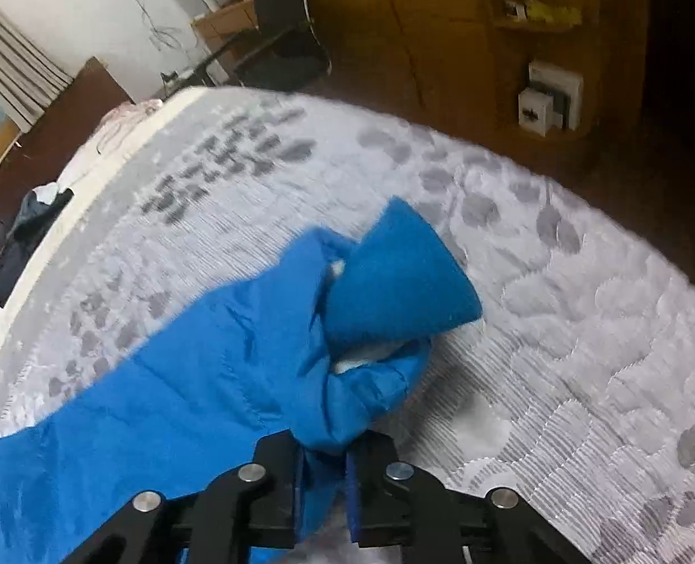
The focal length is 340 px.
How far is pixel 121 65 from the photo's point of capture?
1.751 m

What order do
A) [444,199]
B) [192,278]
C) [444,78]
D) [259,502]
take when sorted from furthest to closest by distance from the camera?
[444,78] → [192,278] → [444,199] → [259,502]

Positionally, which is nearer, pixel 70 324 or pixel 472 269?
pixel 472 269

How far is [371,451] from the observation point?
0.276 ft

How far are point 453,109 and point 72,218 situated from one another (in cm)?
133.8

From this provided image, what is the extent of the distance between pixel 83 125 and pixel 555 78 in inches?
109.20

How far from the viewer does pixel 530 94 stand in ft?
3.481

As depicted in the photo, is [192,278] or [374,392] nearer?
[374,392]

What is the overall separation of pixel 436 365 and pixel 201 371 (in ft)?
0.376

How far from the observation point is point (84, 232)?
33.9 centimetres

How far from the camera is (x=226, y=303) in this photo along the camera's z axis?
0.184 m

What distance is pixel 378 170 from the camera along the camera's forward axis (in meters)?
0.206

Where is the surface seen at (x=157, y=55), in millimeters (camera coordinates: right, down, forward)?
(-1376, -1784, 1895)

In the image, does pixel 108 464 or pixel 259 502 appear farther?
pixel 108 464

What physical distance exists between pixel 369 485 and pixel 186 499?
45 mm

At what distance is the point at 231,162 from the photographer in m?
0.267

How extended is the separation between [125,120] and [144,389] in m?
2.244

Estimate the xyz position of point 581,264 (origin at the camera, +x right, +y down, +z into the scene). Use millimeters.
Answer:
(113, -11, 138)

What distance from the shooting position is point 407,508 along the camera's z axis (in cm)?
6.4

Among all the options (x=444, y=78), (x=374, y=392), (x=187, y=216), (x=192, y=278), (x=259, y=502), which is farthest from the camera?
(x=444, y=78)

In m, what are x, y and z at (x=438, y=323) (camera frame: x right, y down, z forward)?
(0.029, 0.013, 0.107)

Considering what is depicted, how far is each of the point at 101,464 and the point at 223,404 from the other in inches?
4.15

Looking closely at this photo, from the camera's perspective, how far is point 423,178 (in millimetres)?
192
